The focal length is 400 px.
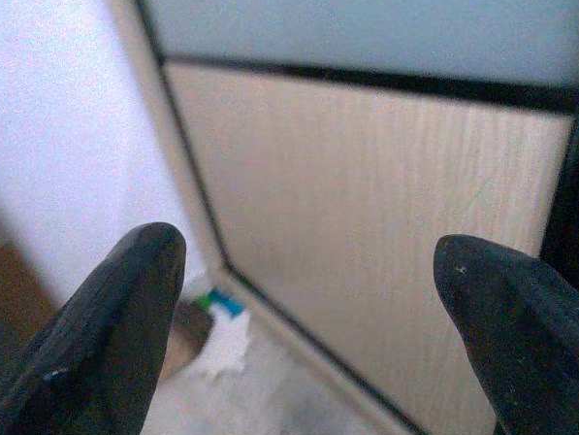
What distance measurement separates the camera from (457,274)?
9.1cm

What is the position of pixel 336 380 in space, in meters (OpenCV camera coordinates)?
(0.093, 0.323, 0.780)

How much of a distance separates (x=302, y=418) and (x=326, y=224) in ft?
1.525

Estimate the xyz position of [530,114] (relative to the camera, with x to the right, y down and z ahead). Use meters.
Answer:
(0.172, -0.074, 0.282)

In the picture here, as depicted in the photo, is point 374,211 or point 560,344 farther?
point 374,211

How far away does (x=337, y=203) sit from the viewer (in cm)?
52.1

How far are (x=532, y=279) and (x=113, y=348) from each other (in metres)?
0.074

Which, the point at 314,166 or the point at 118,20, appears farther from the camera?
the point at 118,20

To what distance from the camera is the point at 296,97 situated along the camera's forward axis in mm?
487

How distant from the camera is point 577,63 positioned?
249mm

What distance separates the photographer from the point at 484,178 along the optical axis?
0.333 m

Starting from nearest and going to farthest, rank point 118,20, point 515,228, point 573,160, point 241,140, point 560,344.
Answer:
point 560,344, point 573,160, point 515,228, point 241,140, point 118,20

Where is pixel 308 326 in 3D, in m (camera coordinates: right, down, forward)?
(0.040, 0.225, 0.810)

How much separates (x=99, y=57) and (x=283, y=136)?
53.3 centimetres

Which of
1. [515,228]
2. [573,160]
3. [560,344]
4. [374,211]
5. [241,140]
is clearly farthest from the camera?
[241,140]

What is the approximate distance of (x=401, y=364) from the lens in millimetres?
584

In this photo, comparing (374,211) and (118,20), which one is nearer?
(374,211)

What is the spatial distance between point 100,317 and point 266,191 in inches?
24.06

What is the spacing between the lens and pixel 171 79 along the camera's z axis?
2.573ft

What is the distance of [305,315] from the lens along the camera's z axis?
0.796 meters

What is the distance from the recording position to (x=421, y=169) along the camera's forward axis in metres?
0.383

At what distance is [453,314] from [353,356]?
0.655 m

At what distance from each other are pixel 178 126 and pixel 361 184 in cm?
54.5
